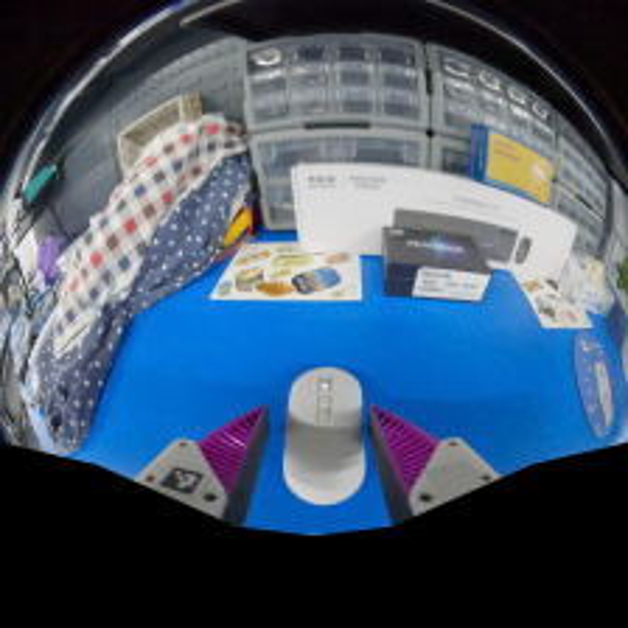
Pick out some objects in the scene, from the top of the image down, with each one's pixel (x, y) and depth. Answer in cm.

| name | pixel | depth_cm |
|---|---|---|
| gray plastic drawer cabinet | [276, 155] | 32.9 |
| gray plastic drawer cabinet | [449, 155] | 27.2 |
| white keyboard box | [337, 206] | 31.7 |
| polka dot cloth | [189, 242] | 31.6 |
| black box | [416, 262] | 26.2 |
| food sticker sheet | [264, 270] | 35.8 |
| white computer mouse | [323, 461] | 15.3 |

